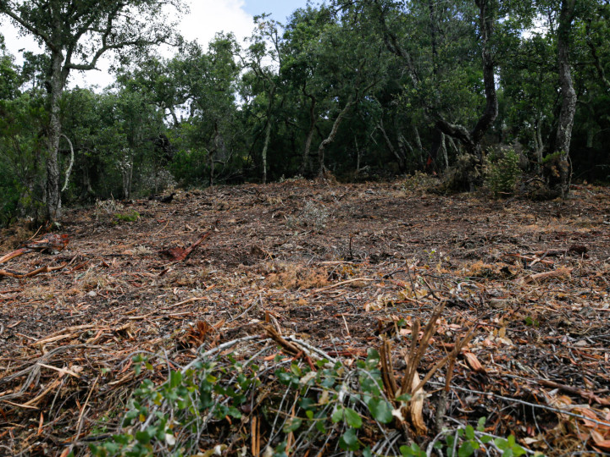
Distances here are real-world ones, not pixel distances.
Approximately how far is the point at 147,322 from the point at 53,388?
71 centimetres

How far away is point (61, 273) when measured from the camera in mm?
4048

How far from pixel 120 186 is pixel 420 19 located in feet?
42.1

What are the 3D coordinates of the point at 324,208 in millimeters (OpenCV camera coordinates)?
(319, -355, 6952)

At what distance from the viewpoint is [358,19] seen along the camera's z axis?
12313mm

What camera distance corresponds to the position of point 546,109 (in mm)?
12346

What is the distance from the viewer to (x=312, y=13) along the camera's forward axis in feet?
55.4

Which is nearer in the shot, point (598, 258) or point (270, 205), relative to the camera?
point (598, 258)

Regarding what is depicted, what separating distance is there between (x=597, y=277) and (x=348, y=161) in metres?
17.1

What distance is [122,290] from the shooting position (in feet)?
10.3

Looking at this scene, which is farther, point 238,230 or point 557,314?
point 238,230

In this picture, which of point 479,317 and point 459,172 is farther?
point 459,172

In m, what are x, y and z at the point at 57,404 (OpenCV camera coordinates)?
(-1.10, 0.78, 1.61)

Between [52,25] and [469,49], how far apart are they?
15431 mm

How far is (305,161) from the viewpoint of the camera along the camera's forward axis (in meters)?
15.8

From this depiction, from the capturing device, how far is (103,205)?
368 inches

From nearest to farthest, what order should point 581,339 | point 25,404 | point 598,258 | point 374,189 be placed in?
point 25,404
point 581,339
point 598,258
point 374,189

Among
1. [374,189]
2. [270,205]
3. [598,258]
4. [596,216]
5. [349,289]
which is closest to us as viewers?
[349,289]

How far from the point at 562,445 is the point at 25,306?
3351mm

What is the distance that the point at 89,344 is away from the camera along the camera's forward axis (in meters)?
2.04

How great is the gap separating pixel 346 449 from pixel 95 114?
15298 millimetres

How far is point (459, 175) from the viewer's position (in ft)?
31.3

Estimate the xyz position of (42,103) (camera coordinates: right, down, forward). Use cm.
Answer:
(-605, -288, 837)
